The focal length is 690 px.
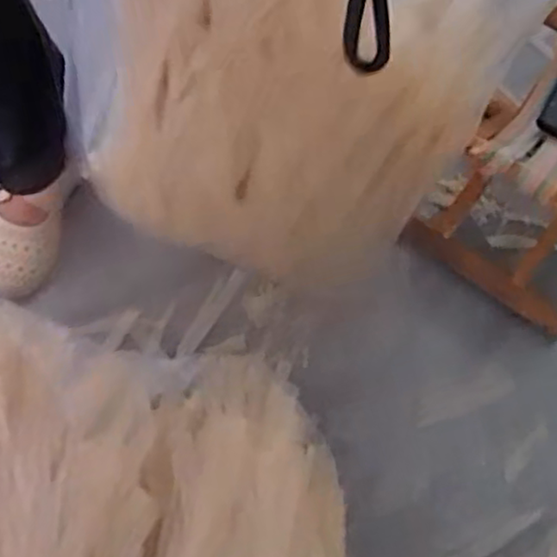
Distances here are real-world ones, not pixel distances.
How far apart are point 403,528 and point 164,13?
0.57 m

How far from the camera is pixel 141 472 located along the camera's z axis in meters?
0.63

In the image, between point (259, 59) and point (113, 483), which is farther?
point (113, 483)

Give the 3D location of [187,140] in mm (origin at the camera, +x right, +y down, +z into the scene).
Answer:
(-79, -121, 604)

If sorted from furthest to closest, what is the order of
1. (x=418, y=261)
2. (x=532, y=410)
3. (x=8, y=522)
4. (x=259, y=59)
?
(x=418, y=261), (x=532, y=410), (x=8, y=522), (x=259, y=59)

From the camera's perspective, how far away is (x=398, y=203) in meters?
0.62

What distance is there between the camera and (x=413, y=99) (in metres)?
0.50

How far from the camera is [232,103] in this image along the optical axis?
0.55m

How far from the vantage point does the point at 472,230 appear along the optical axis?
895 mm

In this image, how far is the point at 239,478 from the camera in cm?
63.7

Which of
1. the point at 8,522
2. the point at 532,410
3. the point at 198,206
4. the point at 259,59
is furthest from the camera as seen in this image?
the point at 532,410

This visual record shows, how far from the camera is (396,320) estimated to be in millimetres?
855

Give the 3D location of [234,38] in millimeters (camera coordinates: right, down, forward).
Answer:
(-32, -175, 501)

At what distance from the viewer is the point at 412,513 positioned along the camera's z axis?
29.89 inches

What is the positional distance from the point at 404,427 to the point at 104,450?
1.169ft

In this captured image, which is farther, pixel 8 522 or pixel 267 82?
pixel 8 522

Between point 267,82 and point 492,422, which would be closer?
point 267,82

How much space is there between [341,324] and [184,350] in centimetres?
19.7

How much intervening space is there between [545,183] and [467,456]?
317mm

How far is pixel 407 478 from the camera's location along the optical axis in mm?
781

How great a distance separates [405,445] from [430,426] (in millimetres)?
37

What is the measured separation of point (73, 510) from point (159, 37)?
391mm

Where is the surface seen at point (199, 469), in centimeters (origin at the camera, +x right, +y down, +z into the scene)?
(-7.1, 17.5, 63.9)
